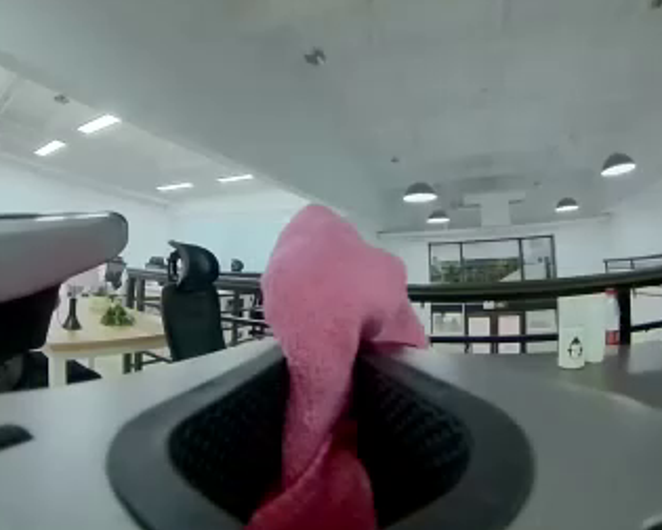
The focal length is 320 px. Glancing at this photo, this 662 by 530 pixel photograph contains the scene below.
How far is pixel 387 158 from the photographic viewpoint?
5940 mm

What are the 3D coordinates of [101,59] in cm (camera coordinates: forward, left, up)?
(176.1, 178.7, 146.7)

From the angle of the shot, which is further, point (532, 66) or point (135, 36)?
point (532, 66)

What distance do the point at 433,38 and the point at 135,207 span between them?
7439mm

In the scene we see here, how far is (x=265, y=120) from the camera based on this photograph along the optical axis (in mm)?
3435

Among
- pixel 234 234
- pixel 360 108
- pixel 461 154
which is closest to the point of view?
pixel 360 108

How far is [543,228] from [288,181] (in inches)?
222.71

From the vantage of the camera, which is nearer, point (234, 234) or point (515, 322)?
point (234, 234)

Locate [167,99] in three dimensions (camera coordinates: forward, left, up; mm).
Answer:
(2331, 1463, 1387)

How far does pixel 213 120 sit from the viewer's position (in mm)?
2798

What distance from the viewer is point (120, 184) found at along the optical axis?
6.62 metres

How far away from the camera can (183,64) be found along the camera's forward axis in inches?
91.82

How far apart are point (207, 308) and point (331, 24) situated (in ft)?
10.17

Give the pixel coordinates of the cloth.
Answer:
(328,356)

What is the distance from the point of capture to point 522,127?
4.52m

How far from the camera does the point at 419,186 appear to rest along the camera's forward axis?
4594 mm

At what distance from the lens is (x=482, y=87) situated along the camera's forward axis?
12.028 ft

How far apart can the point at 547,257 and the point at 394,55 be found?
560.4cm
